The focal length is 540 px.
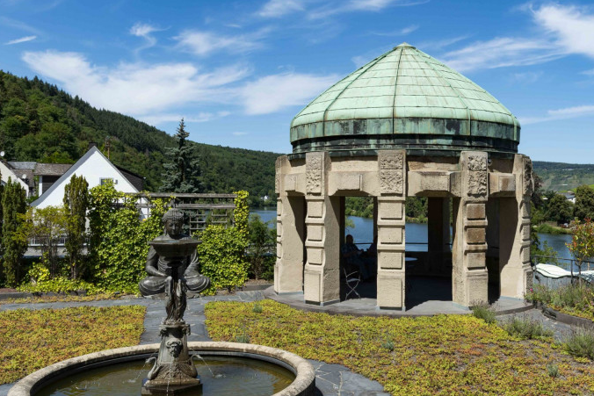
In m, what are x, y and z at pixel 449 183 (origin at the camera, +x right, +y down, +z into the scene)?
(4.11, -0.38, 14.27)

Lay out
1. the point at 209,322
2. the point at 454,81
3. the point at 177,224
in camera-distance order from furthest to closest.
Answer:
the point at 454,81
the point at 209,322
the point at 177,224

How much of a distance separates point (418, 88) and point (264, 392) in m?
10.2

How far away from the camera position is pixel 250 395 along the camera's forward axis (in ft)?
26.7

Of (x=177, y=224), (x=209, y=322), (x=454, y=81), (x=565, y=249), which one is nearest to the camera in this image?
(x=177, y=224)

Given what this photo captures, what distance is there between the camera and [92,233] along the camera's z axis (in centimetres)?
1866

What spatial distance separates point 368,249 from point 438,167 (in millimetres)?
7415

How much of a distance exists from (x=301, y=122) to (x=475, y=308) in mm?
7367

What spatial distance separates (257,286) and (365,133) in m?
7.41

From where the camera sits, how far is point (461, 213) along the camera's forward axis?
14.3m

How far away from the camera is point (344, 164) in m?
15.0

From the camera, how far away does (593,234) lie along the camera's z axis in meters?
15.5

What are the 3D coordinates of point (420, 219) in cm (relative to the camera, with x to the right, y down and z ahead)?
(1788, 316, 7680)

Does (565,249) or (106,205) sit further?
(565,249)

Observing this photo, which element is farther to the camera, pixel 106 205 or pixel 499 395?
pixel 106 205

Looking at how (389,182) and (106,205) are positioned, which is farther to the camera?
(106,205)

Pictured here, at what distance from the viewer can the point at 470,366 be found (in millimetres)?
9695

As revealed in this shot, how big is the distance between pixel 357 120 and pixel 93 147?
1044 inches

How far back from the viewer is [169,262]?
8250mm

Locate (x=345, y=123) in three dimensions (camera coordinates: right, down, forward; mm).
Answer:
(1383, -2089, 15087)

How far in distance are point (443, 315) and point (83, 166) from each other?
99.8ft

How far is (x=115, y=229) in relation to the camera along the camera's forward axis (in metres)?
18.4

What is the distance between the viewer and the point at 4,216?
1875cm
